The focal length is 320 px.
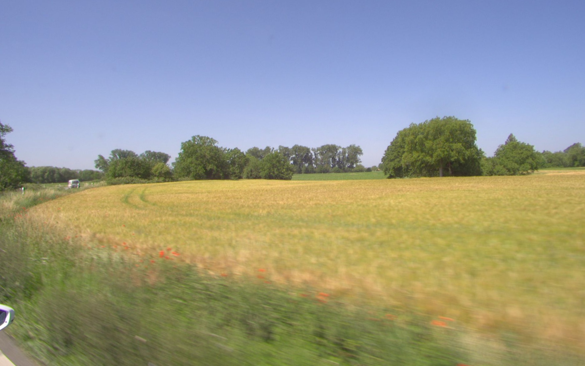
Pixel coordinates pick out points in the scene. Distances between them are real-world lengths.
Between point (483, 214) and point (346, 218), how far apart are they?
5396 millimetres

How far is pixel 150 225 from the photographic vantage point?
46.0 feet

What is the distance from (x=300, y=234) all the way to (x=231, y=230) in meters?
3.01

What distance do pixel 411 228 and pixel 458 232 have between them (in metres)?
1.63

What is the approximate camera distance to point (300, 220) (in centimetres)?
1426

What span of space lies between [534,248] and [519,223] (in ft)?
12.4

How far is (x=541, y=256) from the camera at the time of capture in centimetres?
677

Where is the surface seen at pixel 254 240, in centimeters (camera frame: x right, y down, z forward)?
(-112, 163, 945)

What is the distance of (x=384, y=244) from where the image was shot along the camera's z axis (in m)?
8.29

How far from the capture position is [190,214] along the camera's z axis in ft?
54.7

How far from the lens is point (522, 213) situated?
40.3 ft

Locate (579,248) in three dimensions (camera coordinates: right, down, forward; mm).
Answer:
(6336, 1381, 6959)

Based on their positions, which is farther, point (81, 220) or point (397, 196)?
point (397, 196)

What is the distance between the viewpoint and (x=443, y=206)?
16.4 m

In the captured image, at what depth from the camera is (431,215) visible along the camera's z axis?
509 inches

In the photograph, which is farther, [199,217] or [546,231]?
[199,217]

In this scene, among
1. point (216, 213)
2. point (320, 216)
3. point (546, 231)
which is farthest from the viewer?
point (216, 213)

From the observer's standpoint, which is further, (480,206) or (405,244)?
(480,206)

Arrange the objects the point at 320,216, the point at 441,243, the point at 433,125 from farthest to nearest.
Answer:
the point at 433,125, the point at 320,216, the point at 441,243

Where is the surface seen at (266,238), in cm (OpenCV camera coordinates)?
(-77, 160, 959)

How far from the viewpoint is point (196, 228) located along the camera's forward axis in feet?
40.3

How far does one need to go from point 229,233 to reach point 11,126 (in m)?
45.9

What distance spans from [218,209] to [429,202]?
1199 cm
